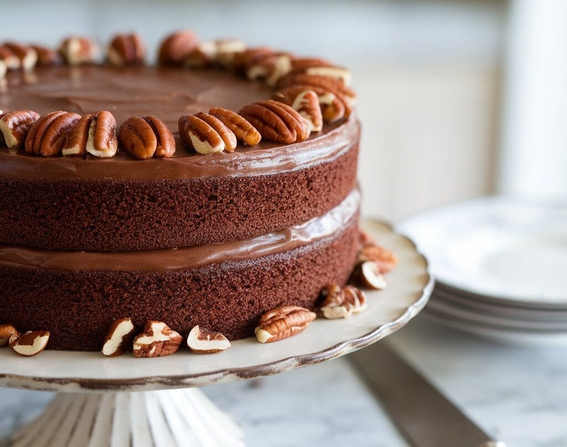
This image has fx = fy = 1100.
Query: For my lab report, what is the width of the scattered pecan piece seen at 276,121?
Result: The scattered pecan piece seen at 276,121: about 0.6 inches.
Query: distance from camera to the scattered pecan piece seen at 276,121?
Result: The camera is 17.5 inches from the scattered pecan piece seen at 276,121.
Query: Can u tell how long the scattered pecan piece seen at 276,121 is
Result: It's about 1.1 inches long.
